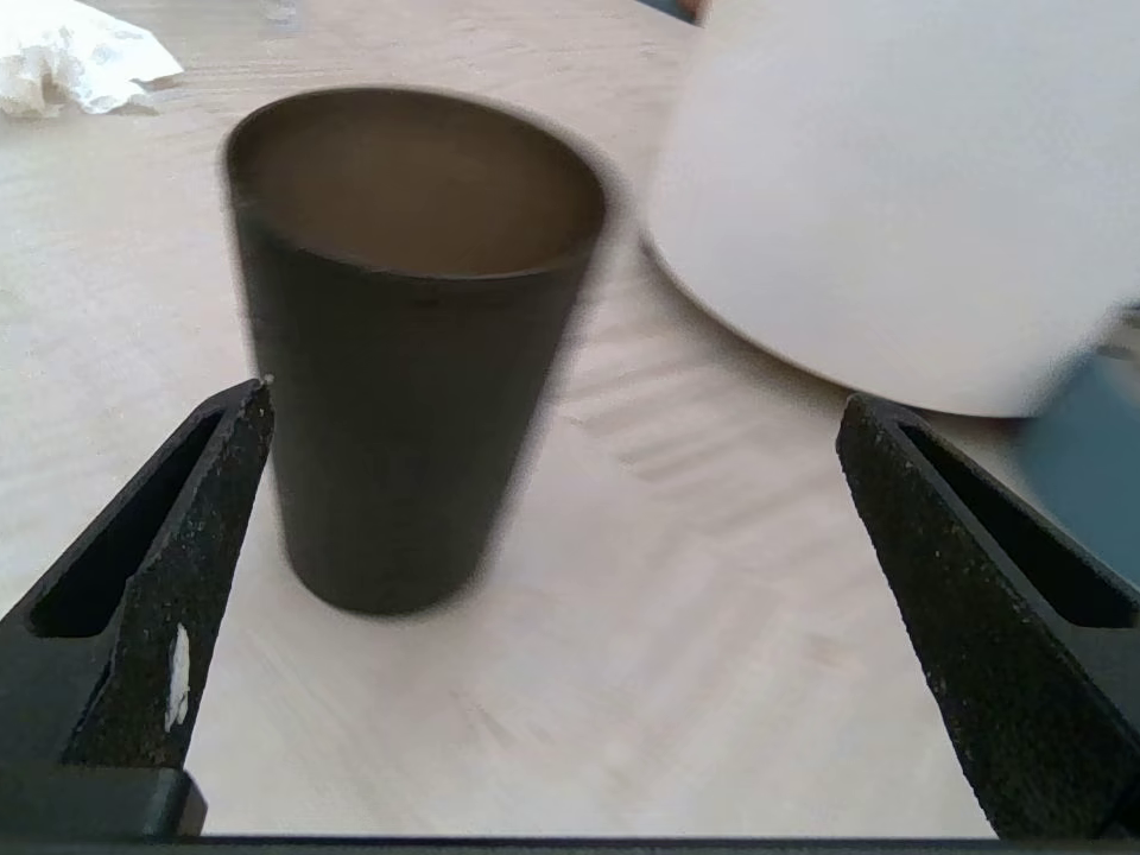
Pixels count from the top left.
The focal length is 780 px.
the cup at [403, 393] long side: 0.125m
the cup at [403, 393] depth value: 0.153m
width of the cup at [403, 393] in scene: 0.070m
